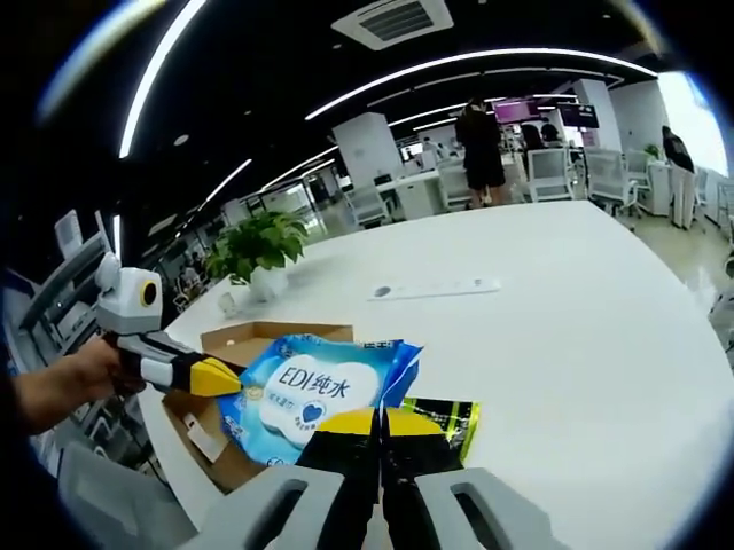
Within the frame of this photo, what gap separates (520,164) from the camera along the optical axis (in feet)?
7.271

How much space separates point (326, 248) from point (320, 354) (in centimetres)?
100.6

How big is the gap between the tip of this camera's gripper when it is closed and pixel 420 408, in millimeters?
165

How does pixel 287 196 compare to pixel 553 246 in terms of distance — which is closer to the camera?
pixel 553 246

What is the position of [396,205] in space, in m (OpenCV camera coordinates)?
(0.266, -1.302, 3.387)

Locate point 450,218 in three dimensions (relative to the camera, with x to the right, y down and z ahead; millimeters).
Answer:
(282, -298, 889)

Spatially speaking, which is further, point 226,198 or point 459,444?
point 226,198

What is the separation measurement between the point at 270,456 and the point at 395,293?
43.3 centimetres

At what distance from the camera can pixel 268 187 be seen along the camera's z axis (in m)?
5.315

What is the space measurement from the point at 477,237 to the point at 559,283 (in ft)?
1.070

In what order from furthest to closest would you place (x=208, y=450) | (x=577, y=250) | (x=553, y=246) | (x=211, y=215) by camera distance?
(x=211, y=215) → (x=553, y=246) → (x=577, y=250) → (x=208, y=450)

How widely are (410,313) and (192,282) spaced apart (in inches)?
233.79

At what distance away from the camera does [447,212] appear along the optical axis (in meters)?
3.170

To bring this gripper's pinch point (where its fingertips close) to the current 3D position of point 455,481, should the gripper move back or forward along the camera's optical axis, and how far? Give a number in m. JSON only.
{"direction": "back", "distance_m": 0.079}

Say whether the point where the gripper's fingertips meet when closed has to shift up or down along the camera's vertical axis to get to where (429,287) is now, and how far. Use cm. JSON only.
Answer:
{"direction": "up", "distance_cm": 7.1}

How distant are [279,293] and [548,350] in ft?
2.591

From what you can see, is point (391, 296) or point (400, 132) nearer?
point (391, 296)

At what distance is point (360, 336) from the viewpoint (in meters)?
0.438

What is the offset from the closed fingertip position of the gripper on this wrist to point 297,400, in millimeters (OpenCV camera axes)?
(-71, 23, 34)

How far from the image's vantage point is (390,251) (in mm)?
772

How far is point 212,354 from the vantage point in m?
0.388

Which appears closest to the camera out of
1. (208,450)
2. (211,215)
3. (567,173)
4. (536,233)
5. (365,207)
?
(208,450)

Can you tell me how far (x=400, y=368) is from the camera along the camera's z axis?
0.454ft

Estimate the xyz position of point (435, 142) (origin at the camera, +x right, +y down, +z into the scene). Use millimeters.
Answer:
(1455, -3875, 5195)

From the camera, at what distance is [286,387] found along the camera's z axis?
6.97 inches

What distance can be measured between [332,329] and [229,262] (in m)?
0.491

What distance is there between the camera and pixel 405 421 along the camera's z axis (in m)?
0.091
